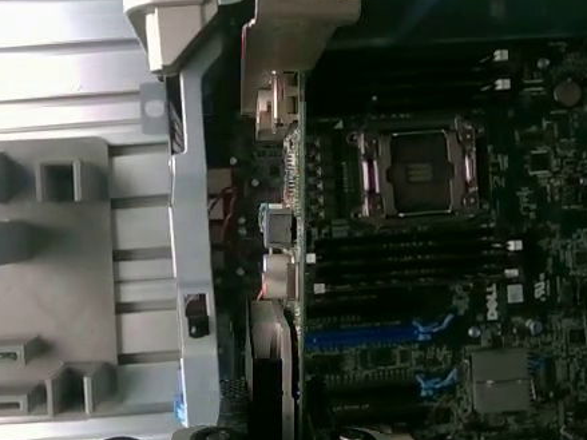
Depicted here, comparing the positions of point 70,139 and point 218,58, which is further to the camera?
point 70,139

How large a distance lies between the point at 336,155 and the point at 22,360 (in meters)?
0.271

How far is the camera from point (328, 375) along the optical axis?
39.0cm

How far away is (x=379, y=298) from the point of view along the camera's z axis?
39.2cm

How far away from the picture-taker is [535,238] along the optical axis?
40.7 cm

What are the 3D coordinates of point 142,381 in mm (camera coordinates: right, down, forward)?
(-116, 125, 393)

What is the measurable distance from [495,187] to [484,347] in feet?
0.389

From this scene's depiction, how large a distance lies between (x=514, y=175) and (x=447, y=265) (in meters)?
0.084

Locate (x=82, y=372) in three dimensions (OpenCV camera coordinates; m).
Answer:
(-0.156, 0.113, 0.374)

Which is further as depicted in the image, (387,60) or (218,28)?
(387,60)

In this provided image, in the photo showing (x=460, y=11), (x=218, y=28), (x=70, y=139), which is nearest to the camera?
(x=218, y=28)

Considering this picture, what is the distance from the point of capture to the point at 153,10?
23.6 cm

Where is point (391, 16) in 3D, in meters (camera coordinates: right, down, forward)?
(0.060, -0.126, 0.336)

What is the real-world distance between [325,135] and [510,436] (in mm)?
265

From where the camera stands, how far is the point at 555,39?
407mm

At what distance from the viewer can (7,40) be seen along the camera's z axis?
38.5 centimetres

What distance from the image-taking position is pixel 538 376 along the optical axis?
40.6 centimetres

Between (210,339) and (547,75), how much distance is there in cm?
32.7

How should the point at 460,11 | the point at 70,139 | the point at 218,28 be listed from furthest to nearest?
the point at 70,139
the point at 460,11
the point at 218,28

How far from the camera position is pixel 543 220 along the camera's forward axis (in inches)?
16.04

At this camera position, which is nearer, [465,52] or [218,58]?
[218,58]

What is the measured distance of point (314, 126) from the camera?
38.9cm

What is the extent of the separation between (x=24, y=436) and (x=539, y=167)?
442mm
